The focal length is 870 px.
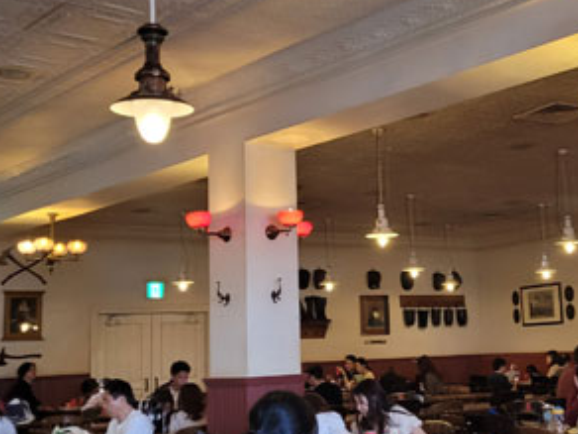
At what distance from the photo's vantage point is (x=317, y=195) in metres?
12.5

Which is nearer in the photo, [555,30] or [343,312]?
[555,30]

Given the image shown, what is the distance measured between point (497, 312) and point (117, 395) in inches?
497

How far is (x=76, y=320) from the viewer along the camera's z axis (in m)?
14.7

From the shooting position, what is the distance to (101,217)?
1387 cm

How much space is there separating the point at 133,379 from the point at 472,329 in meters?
7.14

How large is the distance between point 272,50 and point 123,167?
2634mm

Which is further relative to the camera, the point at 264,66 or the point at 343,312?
the point at 343,312

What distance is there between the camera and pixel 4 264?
1416 centimetres

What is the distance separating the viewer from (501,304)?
57.8ft

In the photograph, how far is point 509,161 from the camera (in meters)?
10.6

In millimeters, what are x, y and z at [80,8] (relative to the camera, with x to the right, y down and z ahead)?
(-1360, -1365, 5849)

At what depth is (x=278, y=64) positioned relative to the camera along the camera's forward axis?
6.60m

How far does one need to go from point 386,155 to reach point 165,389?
3.79 metres

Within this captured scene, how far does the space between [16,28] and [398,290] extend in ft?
40.0

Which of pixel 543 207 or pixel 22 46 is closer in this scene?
pixel 22 46

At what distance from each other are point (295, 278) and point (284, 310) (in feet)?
1.07

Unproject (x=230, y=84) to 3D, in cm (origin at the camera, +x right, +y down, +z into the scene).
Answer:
(-46, -107, 706)

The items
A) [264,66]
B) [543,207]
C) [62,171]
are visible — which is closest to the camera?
[264,66]

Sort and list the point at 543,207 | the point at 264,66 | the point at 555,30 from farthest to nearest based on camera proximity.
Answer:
the point at 543,207 → the point at 264,66 → the point at 555,30

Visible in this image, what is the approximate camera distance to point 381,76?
5.84 m

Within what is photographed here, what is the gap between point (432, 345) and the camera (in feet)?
57.4

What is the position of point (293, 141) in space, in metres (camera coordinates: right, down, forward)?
(0.05, -0.60, 6.94)
